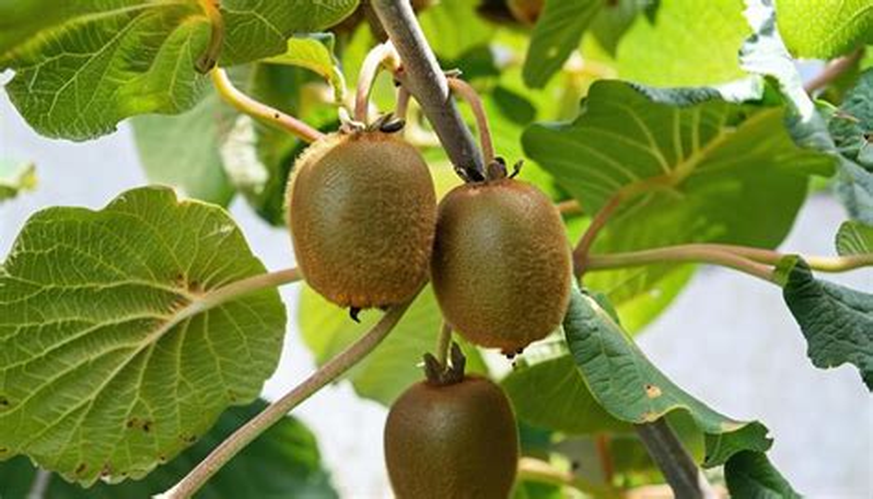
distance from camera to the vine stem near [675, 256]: 0.93 metres.
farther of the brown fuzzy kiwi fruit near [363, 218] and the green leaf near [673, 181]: The green leaf.
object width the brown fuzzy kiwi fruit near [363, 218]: 0.05 metres.
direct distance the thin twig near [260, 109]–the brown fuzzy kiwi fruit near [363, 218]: 0.14 metres.
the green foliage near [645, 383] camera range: 0.83 metres.
